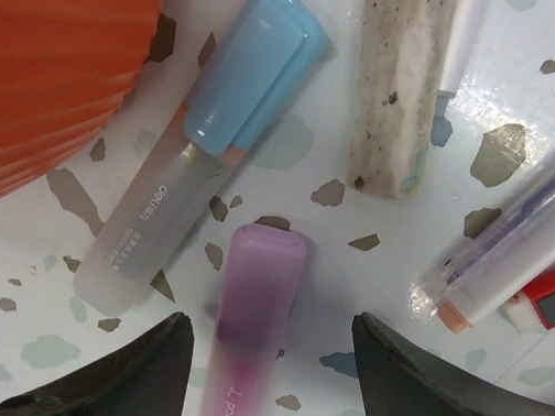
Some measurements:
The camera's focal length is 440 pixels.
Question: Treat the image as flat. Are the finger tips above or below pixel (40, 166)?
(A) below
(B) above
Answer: A

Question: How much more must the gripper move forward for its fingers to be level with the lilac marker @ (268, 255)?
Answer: 0.7cm.

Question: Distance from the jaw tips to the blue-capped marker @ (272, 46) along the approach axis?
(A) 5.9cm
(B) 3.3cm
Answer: B

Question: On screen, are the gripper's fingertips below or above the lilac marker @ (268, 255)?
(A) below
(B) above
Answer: A

